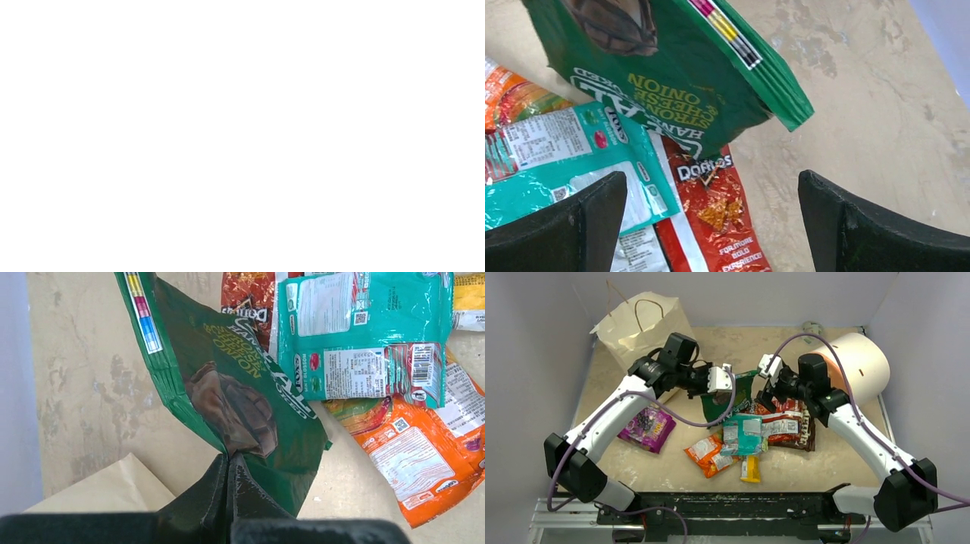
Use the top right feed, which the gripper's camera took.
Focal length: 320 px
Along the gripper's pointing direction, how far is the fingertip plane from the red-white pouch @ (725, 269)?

0.012 m

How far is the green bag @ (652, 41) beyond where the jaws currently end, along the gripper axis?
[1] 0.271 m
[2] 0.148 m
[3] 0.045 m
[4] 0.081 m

4

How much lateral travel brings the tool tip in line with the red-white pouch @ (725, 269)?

0.011 m to the right

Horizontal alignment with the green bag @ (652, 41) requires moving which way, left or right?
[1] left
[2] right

1

